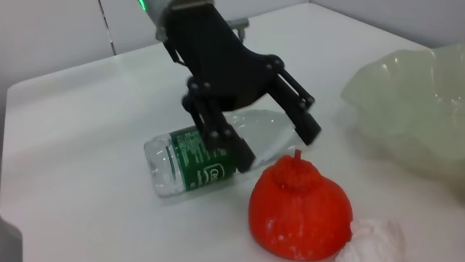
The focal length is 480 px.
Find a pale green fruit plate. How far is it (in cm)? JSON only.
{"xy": [412, 105], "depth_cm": 55.2}
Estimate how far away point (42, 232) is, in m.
0.48
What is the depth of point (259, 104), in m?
0.64
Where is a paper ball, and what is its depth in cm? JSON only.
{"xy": [372, 259], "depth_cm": 33.2}
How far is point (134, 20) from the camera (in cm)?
90.9
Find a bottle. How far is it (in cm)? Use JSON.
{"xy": [196, 160], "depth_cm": 46.9}
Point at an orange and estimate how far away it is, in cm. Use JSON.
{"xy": [300, 211], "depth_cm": 37.5}
